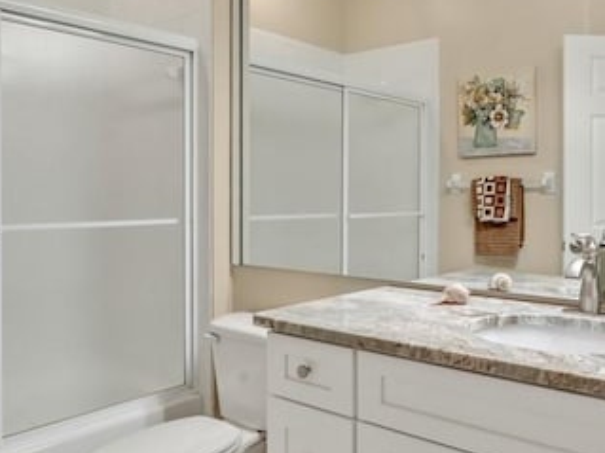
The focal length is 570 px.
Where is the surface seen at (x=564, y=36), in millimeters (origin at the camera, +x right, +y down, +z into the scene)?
(707, -516, 1406)

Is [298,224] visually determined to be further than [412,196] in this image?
Yes

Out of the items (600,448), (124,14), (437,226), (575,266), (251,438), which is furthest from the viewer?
(124,14)

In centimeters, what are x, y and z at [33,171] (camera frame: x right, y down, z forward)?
(-87, -19, 209)

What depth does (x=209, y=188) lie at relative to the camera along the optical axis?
8.06ft

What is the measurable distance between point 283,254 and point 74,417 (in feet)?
2.96

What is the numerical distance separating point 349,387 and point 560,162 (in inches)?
31.6

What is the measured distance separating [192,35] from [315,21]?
0.62 meters

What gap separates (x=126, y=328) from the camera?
2.33 m

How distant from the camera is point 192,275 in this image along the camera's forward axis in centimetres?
248

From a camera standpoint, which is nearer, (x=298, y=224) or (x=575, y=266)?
(x=575, y=266)

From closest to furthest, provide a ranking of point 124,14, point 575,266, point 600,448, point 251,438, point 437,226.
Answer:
point 600,448
point 575,266
point 437,226
point 251,438
point 124,14

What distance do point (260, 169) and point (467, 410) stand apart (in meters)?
1.53

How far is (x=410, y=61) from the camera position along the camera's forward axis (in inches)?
69.7

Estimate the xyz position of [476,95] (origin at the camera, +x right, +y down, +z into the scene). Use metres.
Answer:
(0.52, -0.39, 1.59)

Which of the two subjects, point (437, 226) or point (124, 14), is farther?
point (124, 14)

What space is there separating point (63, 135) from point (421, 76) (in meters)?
1.26

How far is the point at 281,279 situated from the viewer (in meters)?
2.35

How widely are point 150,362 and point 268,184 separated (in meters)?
0.83

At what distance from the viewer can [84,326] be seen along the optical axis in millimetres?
2228

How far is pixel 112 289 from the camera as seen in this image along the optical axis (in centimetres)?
230

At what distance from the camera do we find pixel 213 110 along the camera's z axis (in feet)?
7.92

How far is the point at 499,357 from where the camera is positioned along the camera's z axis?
1019 mm
